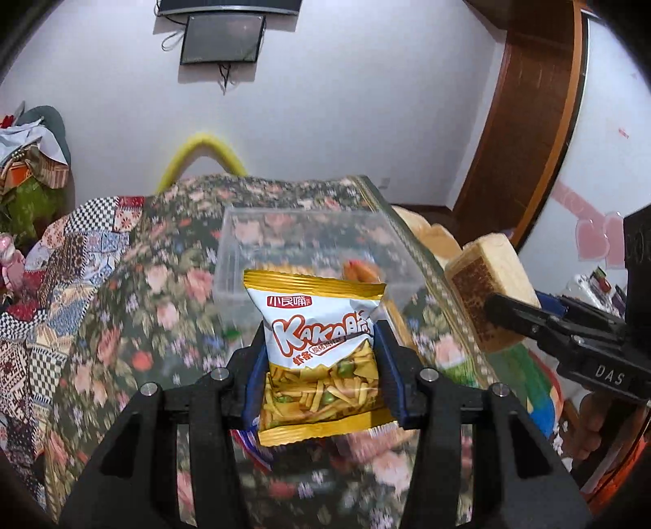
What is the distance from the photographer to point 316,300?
10.4 centimetres

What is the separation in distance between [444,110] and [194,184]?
6.042 feet

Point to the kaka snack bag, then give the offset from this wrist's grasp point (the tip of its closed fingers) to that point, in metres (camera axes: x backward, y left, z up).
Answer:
[319,358], offset (0.034, 0.003, -0.004)

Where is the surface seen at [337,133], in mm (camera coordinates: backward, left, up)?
(-1411, -69, 802)

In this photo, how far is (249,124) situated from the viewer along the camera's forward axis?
3.866ft

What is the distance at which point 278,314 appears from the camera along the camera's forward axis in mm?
100

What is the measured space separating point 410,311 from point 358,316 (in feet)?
0.896

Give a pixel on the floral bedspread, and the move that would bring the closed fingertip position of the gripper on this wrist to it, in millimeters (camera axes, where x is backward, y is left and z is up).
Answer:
(134, 309), offset (-125, 254, -27)

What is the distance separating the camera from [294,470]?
167 millimetres

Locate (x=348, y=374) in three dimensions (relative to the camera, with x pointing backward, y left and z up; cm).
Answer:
(-9.6, -0.9, -4.6)

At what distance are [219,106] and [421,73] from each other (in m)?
1.320

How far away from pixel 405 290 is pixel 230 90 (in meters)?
1.314

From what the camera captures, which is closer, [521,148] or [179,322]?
[179,322]

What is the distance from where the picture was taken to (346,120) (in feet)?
4.481

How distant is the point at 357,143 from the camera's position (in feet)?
4.930

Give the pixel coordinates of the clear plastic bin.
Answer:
(240, 260)

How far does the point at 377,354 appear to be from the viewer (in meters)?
0.100

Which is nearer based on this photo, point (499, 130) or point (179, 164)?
point (179, 164)

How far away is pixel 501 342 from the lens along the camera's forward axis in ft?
0.427

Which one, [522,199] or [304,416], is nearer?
[304,416]
